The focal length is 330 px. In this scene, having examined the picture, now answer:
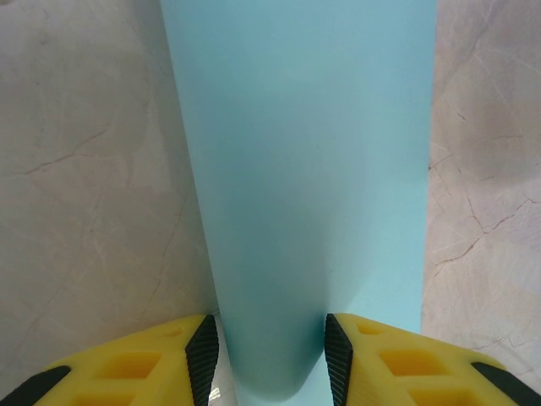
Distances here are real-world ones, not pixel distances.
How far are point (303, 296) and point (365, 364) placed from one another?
0.04 m

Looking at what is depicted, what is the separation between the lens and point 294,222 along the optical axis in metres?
0.09

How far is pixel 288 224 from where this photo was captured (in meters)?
0.09

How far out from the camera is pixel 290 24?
0.08m

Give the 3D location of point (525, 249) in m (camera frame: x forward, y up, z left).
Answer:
(0.174, -0.024, -0.138)

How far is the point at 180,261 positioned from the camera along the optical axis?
0.08 meters

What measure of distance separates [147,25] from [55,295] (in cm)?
6.0

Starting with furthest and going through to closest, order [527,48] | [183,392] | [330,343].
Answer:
[527,48], [330,343], [183,392]

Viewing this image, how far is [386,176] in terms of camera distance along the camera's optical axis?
0.356 ft

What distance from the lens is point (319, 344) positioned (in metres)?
0.11

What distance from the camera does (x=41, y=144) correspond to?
6.4cm

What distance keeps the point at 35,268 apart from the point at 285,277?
61 millimetres

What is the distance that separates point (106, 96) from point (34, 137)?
0.02 metres

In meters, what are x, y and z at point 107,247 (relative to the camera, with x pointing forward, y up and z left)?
(0.074, -0.010, 0.035)

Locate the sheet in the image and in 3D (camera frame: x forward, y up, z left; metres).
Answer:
(304, 152), at (0.090, 0.014, -0.011)

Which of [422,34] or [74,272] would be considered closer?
[74,272]

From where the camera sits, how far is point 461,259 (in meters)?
0.15
